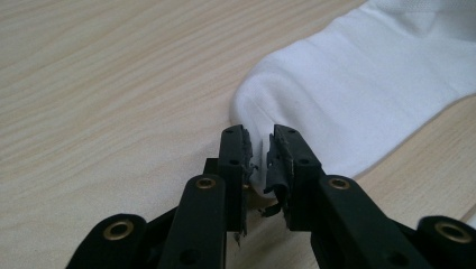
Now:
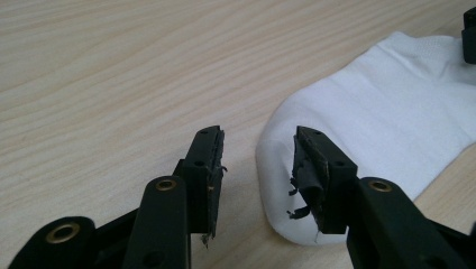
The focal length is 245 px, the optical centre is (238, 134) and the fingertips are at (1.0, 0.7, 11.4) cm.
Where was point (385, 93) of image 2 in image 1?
[365, 52]
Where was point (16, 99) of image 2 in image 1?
out of view
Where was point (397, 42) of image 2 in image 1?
[381, 1]
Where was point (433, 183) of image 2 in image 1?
[412, 137]
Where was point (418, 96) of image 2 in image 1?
[401, 53]
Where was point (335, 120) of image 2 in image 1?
[308, 80]
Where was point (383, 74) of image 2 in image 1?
[363, 33]
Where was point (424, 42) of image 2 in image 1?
out of view
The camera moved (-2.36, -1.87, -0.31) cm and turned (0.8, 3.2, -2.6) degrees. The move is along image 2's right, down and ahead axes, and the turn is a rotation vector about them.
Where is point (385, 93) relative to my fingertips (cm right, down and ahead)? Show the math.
Same point in image 1: (365, 52)
Lens distortion: small
Corrected for the turn = (365, 52) rotated by (-0.8, -3.2, 2.6) degrees = (351, 63)
Shift in x = 351 − 385 = -34 px
Pixels from centre = 351 − 238 = 113 px
Depth = (focal length × move right − pixels from centre × move ahead) ÷ shift = (245 × (-2.36) − 113 × (-0.31)) ÷ (-34) = (-578.2 − (-35.03)) ÷ (-34) = -543.17 ÷ (-34) = 16.0 cm
Right of the camera = (x − centre x) × depth ÷ focal length = (385 − 238) × 16.0 ÷ 245 = 9.6 cm
Down from the camera = (y − centre y) × depth ÷ focal length = (93 − 134) × 16.0 ÷ 245 = -2.7 cm
Offset = (right, down, depth) − fingertips = (9.6, -2.7, 16.0) − (1.0, 0.7, 11.4) = (8.6, -3.4, 4.6) cm
Between the fingers? no
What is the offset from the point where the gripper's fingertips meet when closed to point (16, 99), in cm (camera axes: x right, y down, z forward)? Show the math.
Same point in image 1: out of view, so can't triangulate
Estimated depth ≈ 13.1 cm
Right of the camera = (x − centre x) × depth ÷ focal length = (16 − 238) × 13.1 ÷ 245 = -11.9 cm
Down from the camera = (y − centre y) × depth ÷ focal length = (99 − 134) × 13.1 ÷ 245 = -1.9 cm
Offset = (right, down, depth) − fingertips = (-11.9, -1.9, 13.1) − (1.0, 0.7, 11.4) = (-12.9, -2.6, 1.7) cm
Between the fingers? no
